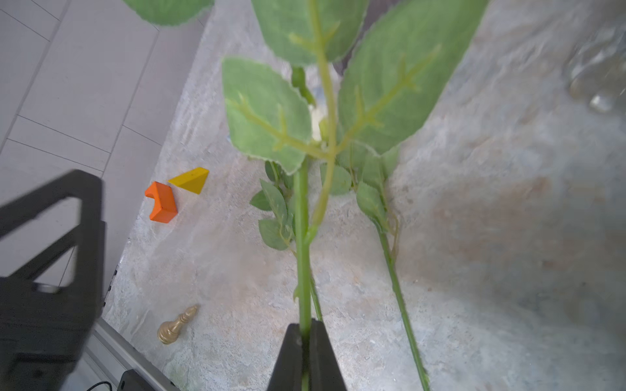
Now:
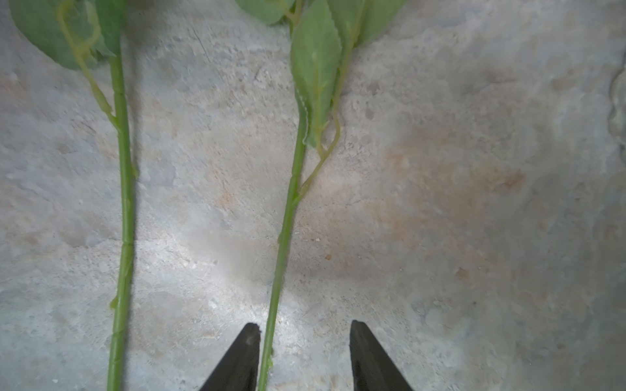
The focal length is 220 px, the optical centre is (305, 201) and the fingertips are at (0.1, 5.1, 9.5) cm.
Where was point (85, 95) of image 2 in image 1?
[287, 257]
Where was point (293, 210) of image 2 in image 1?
[393, 268]
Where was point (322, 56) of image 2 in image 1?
[370, 197]
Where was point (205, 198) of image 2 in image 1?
[346, 281]
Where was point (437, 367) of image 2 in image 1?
[592, 356]
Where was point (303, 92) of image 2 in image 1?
[369, 213]
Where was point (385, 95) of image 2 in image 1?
[414, 188]
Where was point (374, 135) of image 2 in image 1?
[419, 209]
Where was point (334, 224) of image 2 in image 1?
[422, 267]
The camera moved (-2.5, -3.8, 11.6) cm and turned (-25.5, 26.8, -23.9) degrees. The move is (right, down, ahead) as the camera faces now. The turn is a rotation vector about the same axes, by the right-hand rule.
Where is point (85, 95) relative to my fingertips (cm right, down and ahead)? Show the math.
Same point in image 1: (287, 257)
Lens distortion: small
Without the rotation = (287, 257) rotated by (25.5, -26.8, 23.9) degrees = (168, 120)
Parallax in x = 168 - 85 = 83 px
Pixels from centre = 168 - 305 = -137 px
Depth = (focal length · move right - pixels from centre · move ahead) / parallax = (220 · (-2.5) - (-137) · 11.6) / 83 = (-550 - (-1589.2)) / 83 = 1039.2 / 83 = 12.5 cm
Right of the camera ≈ -12.6 cm
Down from the camera ≈ -5.7 cm
Offset = (right, down, depth) - fingertips = (-12.6, -5.7, 12.5) - (0.1, 5.1, 9.5) = (-12.7, -10.8, 3.0) cm
If I closed now, would that point be between the fingertips? no
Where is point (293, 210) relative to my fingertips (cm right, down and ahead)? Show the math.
Same point in image 1: (393, 268)
Lens distortion: small, but non-square pixels can throw off triangulation
Estimated depth ≈ 12.9 cm
Right of the camera = (x - centre x) · depth / focal length = (293 - 305) · 12.9 / 220 = -0.7 cm
Down from the camera = (y - centre y) · depth / focal length = (210 - 201) · 12.9 / 220 = 0.5 cm
Offset = (right, down, depth) - fingertips = (-0.7, 0.5, 12.9) - (0.1, 5.1, 9.5) = (-0.8, -4.6, 3.4) cm
If I closed now, would that point be between the fingertips? no
